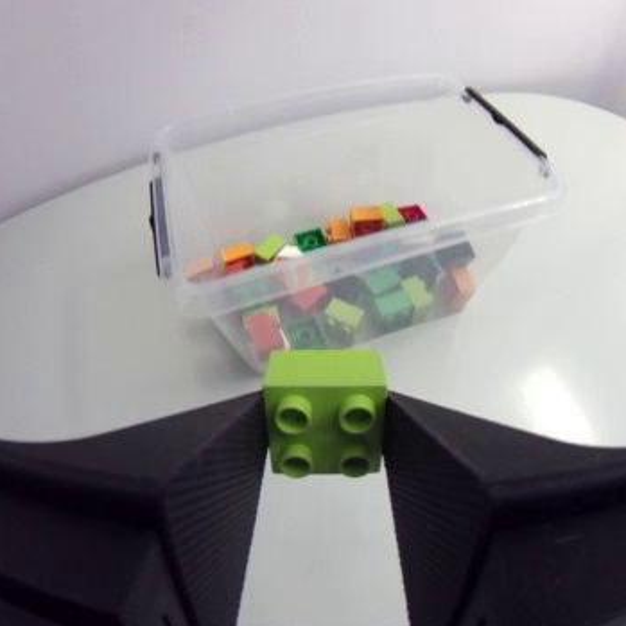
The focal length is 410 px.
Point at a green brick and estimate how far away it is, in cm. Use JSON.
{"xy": [325, 415], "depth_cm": 9.9}
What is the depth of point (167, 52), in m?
0.443
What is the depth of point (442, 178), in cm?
41.2
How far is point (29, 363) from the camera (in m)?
0.369
